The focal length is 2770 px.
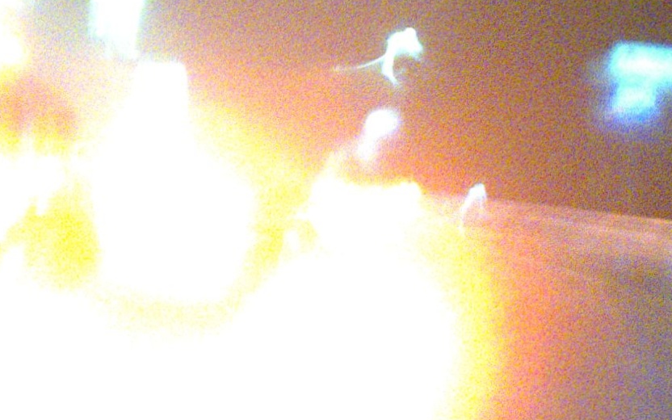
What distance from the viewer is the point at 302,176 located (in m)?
9.23

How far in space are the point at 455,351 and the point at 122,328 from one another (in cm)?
110

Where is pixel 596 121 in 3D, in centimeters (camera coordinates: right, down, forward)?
(374, -126, 3993)

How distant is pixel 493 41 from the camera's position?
40014mm

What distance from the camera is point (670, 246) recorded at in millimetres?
40087

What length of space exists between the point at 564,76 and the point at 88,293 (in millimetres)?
31255

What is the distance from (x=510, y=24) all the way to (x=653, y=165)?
2870 millimetres

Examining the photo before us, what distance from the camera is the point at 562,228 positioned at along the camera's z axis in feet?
132

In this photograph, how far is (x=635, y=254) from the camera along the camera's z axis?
4022 centimetres

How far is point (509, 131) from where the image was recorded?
40140 millimetres

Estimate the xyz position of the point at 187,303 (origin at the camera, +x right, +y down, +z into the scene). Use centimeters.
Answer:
(-49, 31, 911)

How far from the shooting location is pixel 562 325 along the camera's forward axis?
40065mm

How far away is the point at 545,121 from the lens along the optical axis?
3993 cm

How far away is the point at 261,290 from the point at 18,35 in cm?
1864

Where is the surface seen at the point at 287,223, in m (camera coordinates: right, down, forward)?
(-0.17, 0.04, 9.41)

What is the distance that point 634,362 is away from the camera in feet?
131
